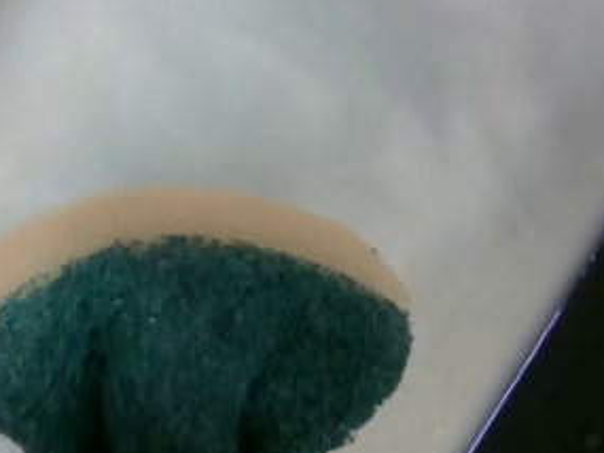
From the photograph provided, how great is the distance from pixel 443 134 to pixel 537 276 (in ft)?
0.159

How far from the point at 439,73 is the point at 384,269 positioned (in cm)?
5.0

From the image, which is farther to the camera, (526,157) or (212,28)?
(526,157)

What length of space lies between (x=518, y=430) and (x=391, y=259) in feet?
0.185

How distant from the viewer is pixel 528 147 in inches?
7.45

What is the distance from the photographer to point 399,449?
0.180 meters

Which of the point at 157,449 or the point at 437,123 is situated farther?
the point at 437,123

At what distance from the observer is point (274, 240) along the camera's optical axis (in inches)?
6.24

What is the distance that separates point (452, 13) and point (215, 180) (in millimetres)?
73

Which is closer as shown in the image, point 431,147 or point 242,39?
point 242,39

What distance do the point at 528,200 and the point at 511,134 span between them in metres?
0.018

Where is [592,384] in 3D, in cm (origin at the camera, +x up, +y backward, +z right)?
(-3.9, -17.9, 7.0)

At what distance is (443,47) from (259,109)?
51 millimetres

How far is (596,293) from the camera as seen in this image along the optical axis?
0.636ft

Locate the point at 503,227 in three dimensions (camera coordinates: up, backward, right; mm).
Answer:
(0, -188, 51)

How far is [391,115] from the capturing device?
0.171 m

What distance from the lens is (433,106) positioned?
0.176 metres

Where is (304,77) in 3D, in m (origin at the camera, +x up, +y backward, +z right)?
(0.034, -0.160, 0.000)

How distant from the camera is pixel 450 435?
0.613ft

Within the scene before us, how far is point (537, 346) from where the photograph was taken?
0.195 meters

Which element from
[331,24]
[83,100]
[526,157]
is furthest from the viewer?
[526,157]

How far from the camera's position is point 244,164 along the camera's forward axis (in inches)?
6.10

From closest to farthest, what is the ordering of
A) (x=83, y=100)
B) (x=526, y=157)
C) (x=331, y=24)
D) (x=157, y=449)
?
(x=157, y=449), (x=83, y=100), (x=331, y=24), (x=526, y=157)
